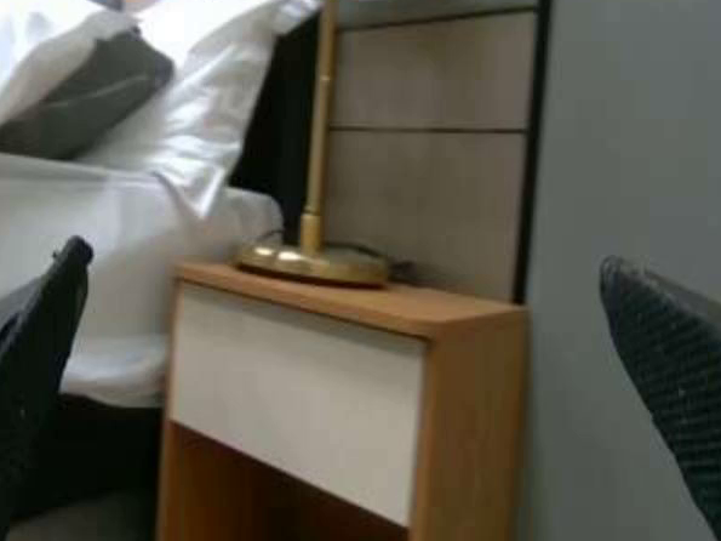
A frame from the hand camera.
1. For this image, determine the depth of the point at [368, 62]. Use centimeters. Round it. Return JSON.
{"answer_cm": 102}
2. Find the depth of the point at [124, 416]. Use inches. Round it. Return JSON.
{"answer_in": 32}
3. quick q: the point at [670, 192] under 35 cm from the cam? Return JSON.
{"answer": false}
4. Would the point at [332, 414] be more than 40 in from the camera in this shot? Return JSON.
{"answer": false}
